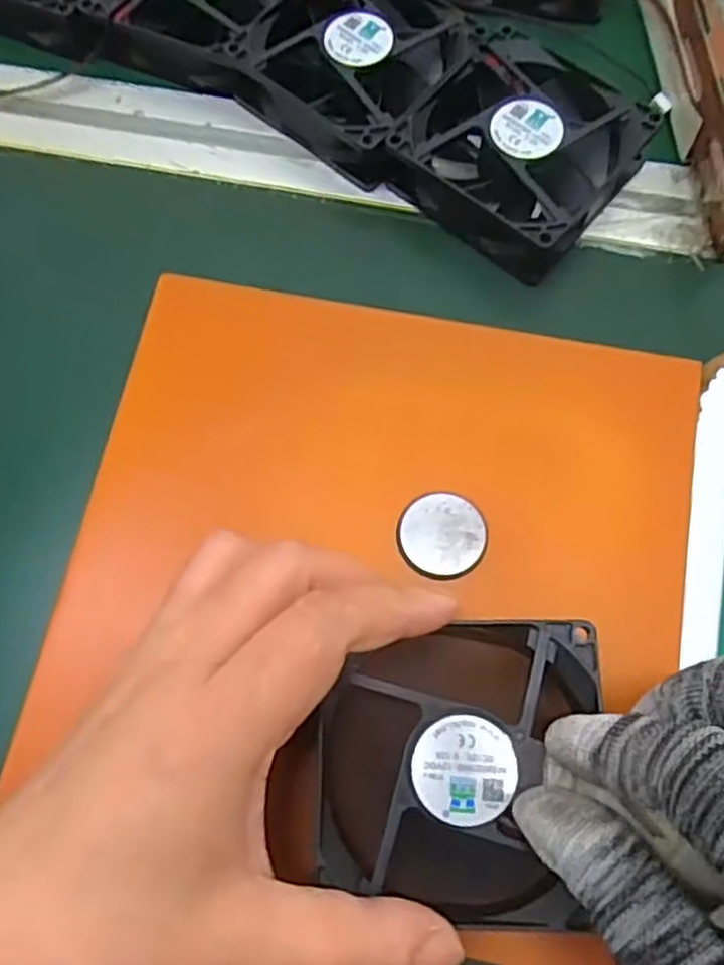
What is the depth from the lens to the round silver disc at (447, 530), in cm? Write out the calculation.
Opposite edges: (396, 535), (487, 535)
Real span across the view ≈ 3.0 cm
Apparent span = 487 - 396 = 91 px
Focal length ≈ 750 px
Distance from the camera = focal length × real span / apparent span = 750 × 3.0 / 91 = 24.7 cm
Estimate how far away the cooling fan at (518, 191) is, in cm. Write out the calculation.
Opposite edges: (450, 28), (651, 140)
Real span across the view ≈ 9.3 cm
Apparent span = √((651 - 450)² + (140 - 28)²) = 230 px
Distance from the camera = focal length × real span / apparent span = 750 × 9.3 / 230 = 30.3 cm
